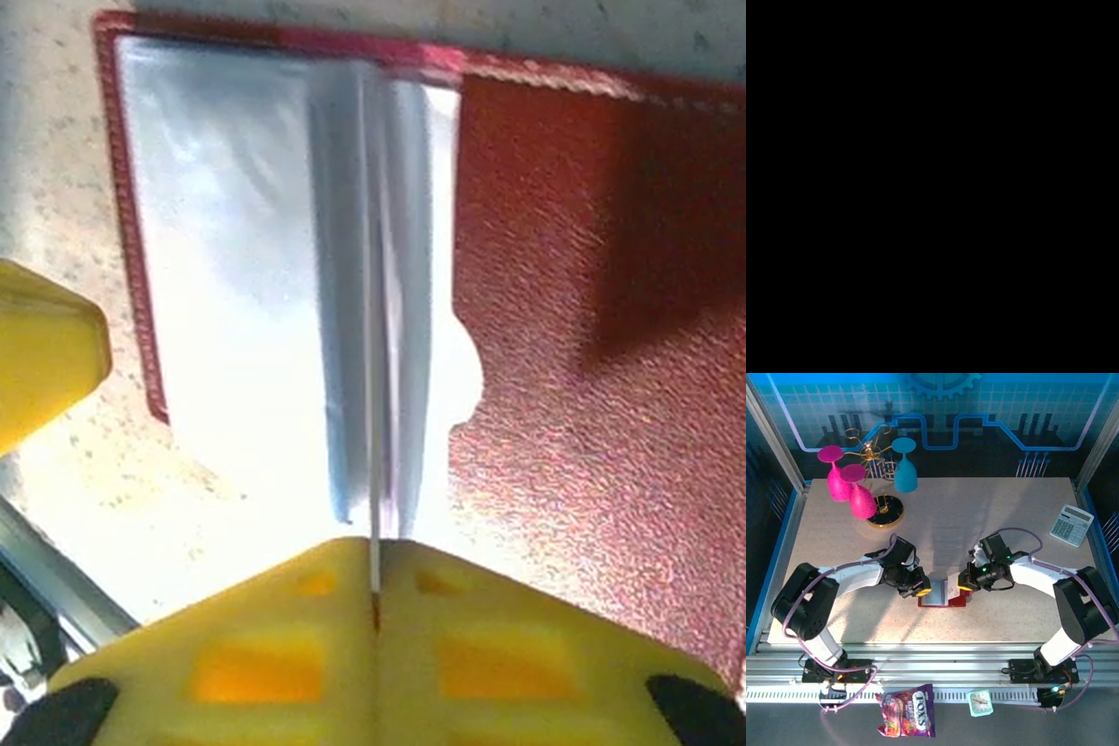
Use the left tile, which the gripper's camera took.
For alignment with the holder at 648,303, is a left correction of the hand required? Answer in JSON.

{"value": false}

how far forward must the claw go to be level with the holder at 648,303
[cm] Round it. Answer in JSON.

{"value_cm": 3}

